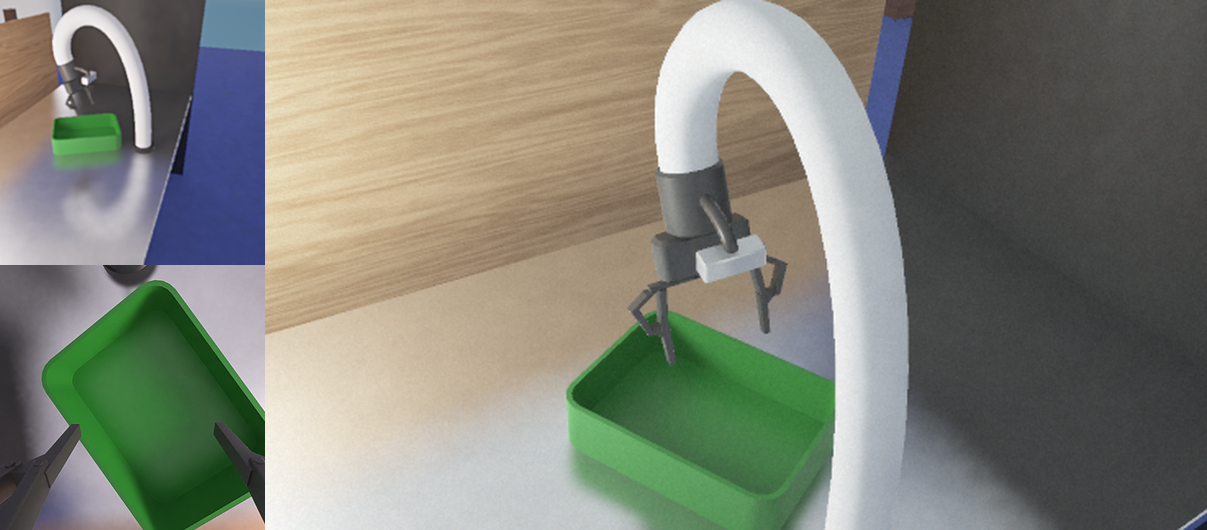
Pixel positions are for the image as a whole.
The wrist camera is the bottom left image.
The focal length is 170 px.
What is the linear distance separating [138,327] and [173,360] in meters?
0.072

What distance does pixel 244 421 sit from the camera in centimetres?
24.2

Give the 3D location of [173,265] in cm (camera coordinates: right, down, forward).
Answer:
(6.1, -19.6, 25.0)

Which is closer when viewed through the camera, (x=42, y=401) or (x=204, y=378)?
(x=204, y=378)

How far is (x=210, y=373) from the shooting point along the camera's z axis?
0.246 meters

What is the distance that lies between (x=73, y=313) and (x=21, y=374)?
0.135 metres

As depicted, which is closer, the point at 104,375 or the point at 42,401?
the point at 104,375

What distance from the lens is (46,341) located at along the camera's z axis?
0.956 ft

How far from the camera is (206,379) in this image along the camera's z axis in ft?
0.813

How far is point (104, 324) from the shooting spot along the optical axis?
211 mm

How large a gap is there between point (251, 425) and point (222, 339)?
5.11 inches

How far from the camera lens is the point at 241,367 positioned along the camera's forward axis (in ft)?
0.791

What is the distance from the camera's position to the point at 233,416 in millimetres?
244

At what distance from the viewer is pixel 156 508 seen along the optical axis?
25.6 cm

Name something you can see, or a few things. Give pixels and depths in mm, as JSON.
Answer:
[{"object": "bin", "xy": [159, 409], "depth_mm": 263}]

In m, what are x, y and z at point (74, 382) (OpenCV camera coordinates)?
(-0.093, -0.025, 0.284)

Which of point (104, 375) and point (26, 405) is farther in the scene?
point (26, 405)

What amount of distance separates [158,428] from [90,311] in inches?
8.39
